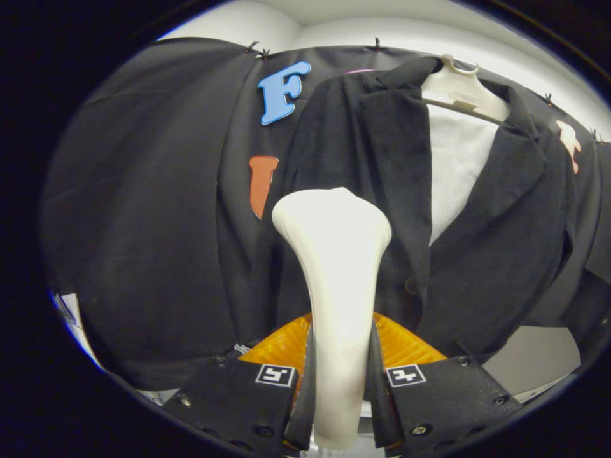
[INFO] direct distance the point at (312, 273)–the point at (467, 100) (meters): 0.285
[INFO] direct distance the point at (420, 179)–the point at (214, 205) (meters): 0.739
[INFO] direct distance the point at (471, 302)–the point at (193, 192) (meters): 0.800
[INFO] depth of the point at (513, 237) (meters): 0.127
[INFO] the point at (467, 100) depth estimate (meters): 0.139
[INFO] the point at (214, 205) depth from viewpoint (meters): 0.739
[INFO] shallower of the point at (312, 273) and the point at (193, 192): point at (312, 273)
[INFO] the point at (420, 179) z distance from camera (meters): 0.166
